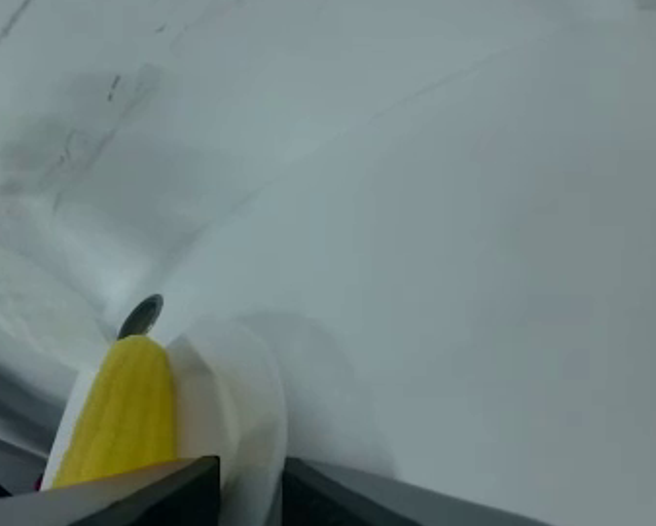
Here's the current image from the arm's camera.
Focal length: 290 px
If you measured straight from the spot at pixel (x=84, y=117) to the spot at pixel (x=55, y=182) with a ruler, what would you get?
[a] 0.085 m
[b] 0.168 m
[c] 0.331 m
[d] 0.651 m
a
If you measured straight from the spot at pixel (x=269, y=199) to the spot at pixel (x=203, y=199) with a ruler, what would you get?
[a] 0.222 m
[b] 0.134 m
[c] 0.081 m
c
If you measured straight from the spot at pixel (x=431, y=351) to the spot at pixel (x=318, y=191) with a ruler, what would you get?
[a] 0.169 m
[b] 0.289 m
a
distance from camera to the spot at pixel (x=431, y=283)?
[a] 0.029 m
[b] 0.137 m
[c] 0.013 m
[d] 0.063 m
b
Report the depth value at the spot at pixel (x=431, y=351).
[a] 0.035 m
[b] 0.113 m
[c] 0.063 m
[d] 0.205 m
b
Find the distance between the spot at pixel (x=269, y=199) and the camera.
[a] 0.094 m
[b] 0.054 m
[c] 0.163 m
[d] 0.283 m
d
Does the gap between the lens and the spot at pixel (x=55, y=182) exceed 0.5 m?
[a] Yes
[b] No
b
